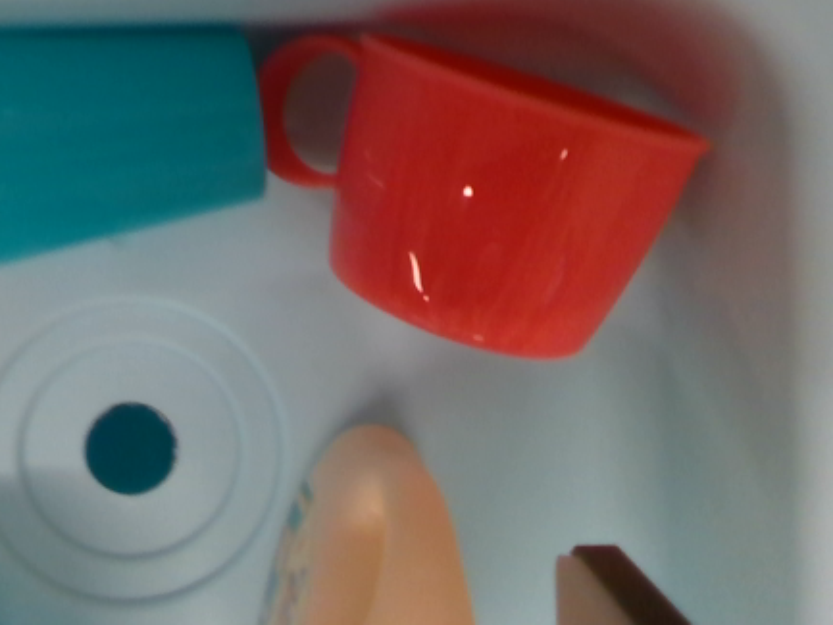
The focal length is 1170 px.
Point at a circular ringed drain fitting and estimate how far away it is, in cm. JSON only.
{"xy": [129, 449], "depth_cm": 23.0}
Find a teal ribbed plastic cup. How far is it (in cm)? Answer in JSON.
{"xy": [91, 164], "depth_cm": 19.0}
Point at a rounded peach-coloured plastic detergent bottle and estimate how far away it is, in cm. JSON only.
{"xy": [376, 539], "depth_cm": 18.0}
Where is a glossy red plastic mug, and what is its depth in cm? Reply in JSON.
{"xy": [510, 212], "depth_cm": 17.7}
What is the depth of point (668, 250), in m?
0.21
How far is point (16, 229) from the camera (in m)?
0.19
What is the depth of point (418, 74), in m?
0.18
